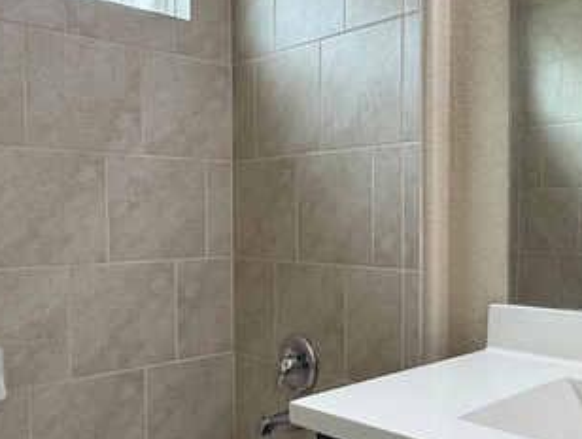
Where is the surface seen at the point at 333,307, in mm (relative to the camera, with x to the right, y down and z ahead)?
(111, 223, 1630)

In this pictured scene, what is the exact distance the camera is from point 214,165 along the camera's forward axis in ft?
6.46

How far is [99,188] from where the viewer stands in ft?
5.82

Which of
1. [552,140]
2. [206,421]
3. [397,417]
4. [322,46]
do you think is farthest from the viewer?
[206,421]

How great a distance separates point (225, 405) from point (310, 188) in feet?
2.49

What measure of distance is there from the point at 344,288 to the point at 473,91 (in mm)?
565

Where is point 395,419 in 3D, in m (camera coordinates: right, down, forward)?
(0.15, 0.28, 0.88)

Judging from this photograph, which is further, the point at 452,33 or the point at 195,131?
the point at 195,131

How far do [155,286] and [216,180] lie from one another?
0.35 meters

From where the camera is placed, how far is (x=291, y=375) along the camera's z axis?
1719 millimetres

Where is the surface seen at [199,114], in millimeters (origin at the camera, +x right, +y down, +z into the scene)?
(-254, -301, 1940)

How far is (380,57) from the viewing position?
1.50 meters

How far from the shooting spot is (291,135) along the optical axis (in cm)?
176

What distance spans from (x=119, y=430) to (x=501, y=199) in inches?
46.6

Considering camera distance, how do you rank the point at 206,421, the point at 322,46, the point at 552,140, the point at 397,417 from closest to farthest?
the point at 397,417 < the point at 552,140 < the point at 322,46 < the point at 206,421

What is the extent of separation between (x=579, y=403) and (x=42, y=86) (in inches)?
55.8

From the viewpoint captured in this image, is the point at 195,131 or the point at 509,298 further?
the point at 195,131

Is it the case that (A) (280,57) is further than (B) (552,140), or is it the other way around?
(A) (280,57)

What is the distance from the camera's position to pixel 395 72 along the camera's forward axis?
146 centimetres

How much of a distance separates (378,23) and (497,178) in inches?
18.1

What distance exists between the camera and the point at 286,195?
179 cm

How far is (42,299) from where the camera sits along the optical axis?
1705 mm

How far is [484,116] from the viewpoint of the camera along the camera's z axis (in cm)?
139
